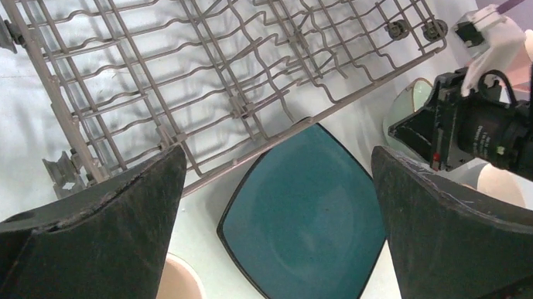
Query: Estimate how much forward motion is left before the fingertips come level with the bowl at (411, 98). No need to be exact. Say it as you would aloud.
Result: Two hundred twenty-three millimetres
Query: Forward gap along the gripper's axis between gripper tips and the teal plate at (302, 231)? No need to be exact. Say it as you would aloud.
Result: Forty-eight millimetres
Query: In the left-right direction, how far is the teal plate at (302, 231) from the fingers? No need to be exact. Say it as you would aloud.
Result: Twenty-six millimetres right
Query: Where's the bowl at (411, 98) relative to the claw, left or right?
Result: Right
